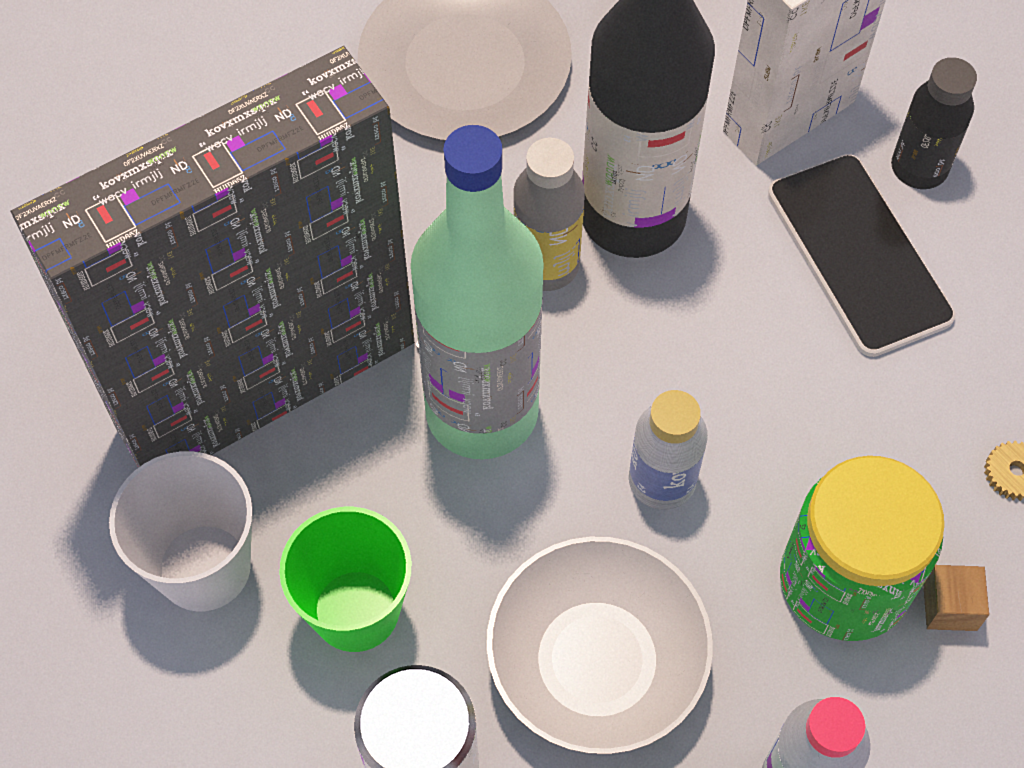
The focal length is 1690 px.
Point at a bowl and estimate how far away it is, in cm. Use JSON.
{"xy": [599, 645], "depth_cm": 105.4}
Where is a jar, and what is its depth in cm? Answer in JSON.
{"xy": [862, 548], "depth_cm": 97.1}
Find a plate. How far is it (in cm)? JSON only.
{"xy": [465, 62], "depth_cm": 125.7}
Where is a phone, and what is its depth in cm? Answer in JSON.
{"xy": [861, 255], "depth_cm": 117.7}
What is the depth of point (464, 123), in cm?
122.4
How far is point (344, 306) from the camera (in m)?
1.059
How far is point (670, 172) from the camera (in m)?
1.097
